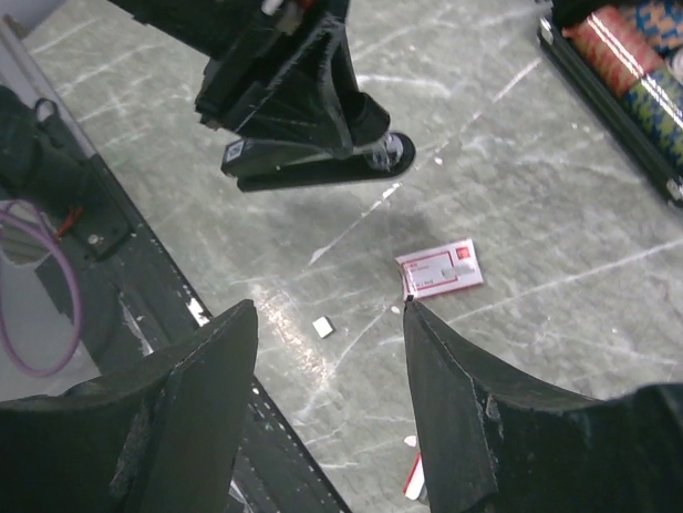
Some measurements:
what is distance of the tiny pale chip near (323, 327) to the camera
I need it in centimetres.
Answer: 38.1 cm
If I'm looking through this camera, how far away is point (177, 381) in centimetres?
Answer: 8.0 cm
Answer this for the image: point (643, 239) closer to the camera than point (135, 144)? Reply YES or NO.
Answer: YES
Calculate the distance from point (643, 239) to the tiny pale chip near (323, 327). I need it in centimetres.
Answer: 27.2 cm
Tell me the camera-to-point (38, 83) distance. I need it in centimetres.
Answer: 54.0 cm
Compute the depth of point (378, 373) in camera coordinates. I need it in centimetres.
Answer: 36.7 cm
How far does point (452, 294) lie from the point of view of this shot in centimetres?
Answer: 36.9 cm
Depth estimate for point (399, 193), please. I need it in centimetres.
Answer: 40.1 cm
